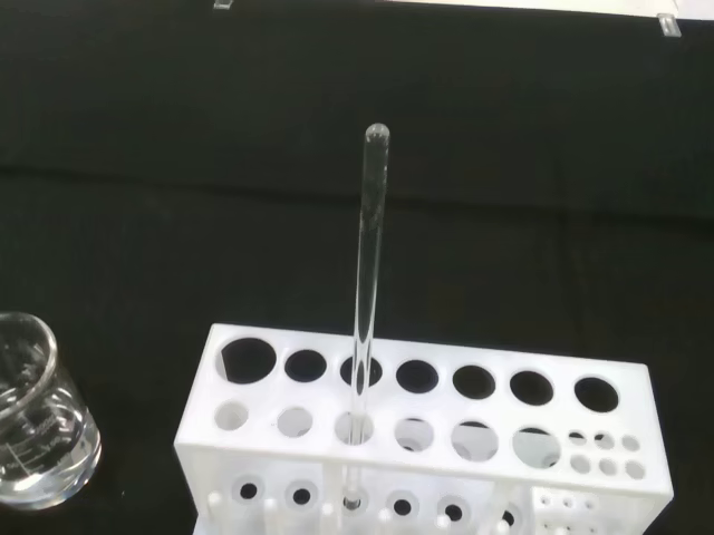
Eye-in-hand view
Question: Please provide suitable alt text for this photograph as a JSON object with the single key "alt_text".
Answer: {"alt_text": "A clear glass tube or rod stands upright in a white plastic rack on a black surface, with a clear glass beaker at the left edge."}

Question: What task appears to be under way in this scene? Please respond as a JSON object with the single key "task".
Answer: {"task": "handling laboratory glassware, possibly placing a glass tube or rod in a rack or removing it"}

Question: Which of these is closer to the viewer: the rod at (368, 290) or pixel (532, 258)?
Answer: the rod at (368, 290)

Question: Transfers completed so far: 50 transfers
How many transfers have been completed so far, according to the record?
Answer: According to the record, 50 transfers have been completed so far.

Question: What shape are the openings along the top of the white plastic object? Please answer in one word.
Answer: Round

Question: how far away is pixel (469, 276) from the rod at (368, 290)
[mm]
Answer: about 253 mm

